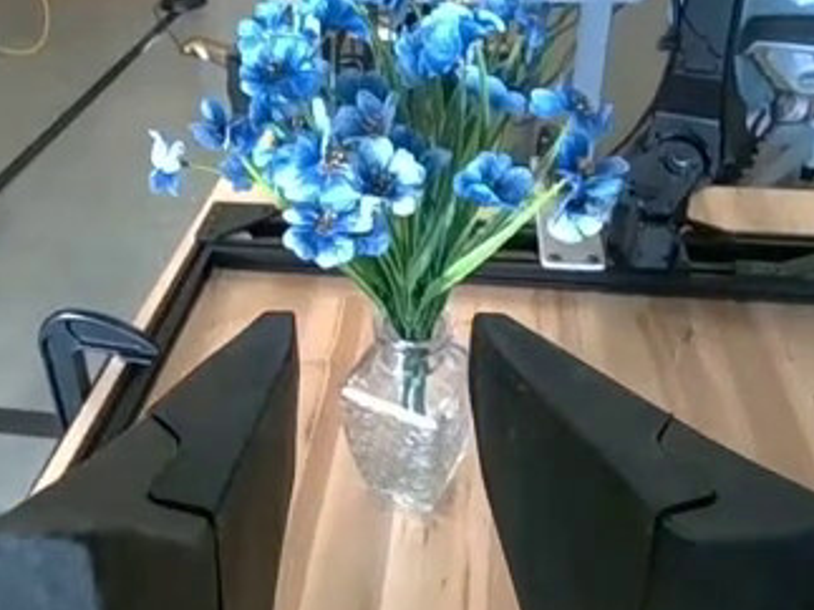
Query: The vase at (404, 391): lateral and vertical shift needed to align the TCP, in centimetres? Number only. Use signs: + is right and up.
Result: 3.6, -18.8
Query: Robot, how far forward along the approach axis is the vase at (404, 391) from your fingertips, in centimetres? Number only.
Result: 28.9
